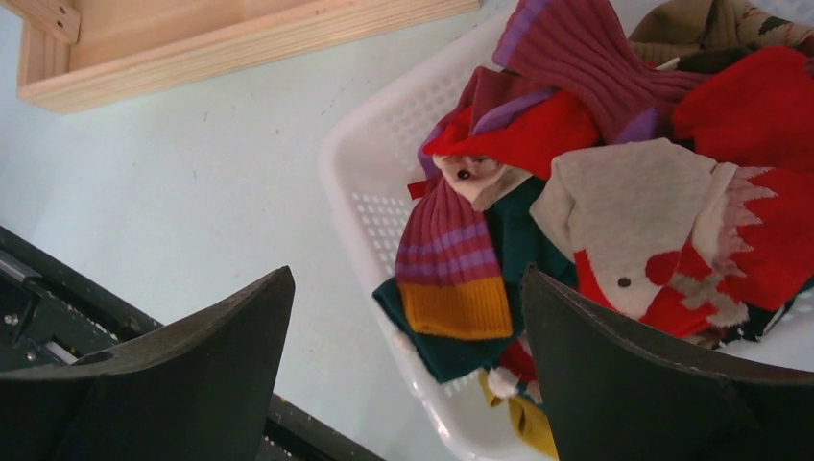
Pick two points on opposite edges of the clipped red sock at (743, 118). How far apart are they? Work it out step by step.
True size ≈ 6.2 cm
Opposite edges: (743, 59), (743, 165)
Apparent size = 165 − 59 = 106 px
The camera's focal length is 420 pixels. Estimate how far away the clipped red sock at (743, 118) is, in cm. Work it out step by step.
Distance from the camera = focal length × true size ÷ apparent size = 420 × 6.2 ÷ 106 = 24.6 cm
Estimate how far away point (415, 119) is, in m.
0.326
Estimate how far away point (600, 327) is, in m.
0.091
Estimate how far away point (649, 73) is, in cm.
26.9
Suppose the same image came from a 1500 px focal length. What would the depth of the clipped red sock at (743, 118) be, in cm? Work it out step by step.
Distance from the camera = focal length × true size ÷ apparent size = 1500 × 6.2 ÷ 106 = 87.7 cm
